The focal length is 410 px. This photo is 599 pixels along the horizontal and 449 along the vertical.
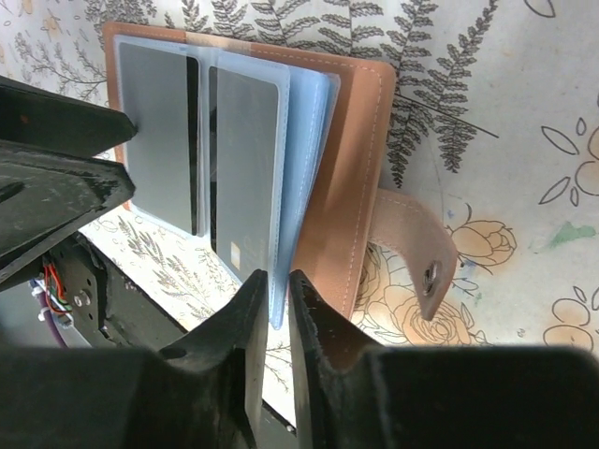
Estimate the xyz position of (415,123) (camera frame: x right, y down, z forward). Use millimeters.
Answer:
(37, -33, 133)

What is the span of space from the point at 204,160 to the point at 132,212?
0.10 meters

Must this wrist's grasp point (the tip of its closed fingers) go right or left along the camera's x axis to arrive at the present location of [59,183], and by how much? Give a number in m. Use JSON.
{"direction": "left", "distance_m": 0.076}

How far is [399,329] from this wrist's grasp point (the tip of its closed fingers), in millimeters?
55

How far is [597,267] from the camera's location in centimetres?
11.7

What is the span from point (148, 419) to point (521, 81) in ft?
0.40

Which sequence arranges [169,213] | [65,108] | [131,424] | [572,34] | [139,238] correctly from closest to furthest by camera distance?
[131,424]
[572,34]
[65,108]
[169,213]
[139,238]

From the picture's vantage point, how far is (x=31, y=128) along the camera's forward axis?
0.18 m

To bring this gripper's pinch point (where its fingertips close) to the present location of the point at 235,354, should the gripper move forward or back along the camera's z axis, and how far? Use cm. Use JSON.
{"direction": "back", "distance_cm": 7.6}

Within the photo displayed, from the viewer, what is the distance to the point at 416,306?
0.510ft

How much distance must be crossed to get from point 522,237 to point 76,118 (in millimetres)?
190

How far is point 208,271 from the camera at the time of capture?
22.6cm

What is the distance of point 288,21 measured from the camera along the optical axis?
146 mm

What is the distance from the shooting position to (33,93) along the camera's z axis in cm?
17.4

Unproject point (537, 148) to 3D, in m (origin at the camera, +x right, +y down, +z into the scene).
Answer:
(0.066, -0.021, 0.116)

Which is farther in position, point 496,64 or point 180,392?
point 496,64

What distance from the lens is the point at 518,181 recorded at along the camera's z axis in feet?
0.40

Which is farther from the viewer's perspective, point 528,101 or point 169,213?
point 169,213

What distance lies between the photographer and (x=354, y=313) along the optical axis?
0.17 metres

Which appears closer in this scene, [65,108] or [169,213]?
[65,108]

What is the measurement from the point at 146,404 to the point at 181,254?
0.689 feet

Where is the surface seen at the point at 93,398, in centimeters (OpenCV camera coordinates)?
(-1.6, 1.4, 3.0)

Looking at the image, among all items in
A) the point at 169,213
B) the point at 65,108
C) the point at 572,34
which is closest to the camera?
the point at 572,34

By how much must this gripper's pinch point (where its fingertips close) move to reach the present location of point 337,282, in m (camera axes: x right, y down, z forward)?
(0.023, 0.003, 0.013)

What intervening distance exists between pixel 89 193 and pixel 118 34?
98 millimetres

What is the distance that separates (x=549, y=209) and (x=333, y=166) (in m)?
0.07

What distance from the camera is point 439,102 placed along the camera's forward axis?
127mm
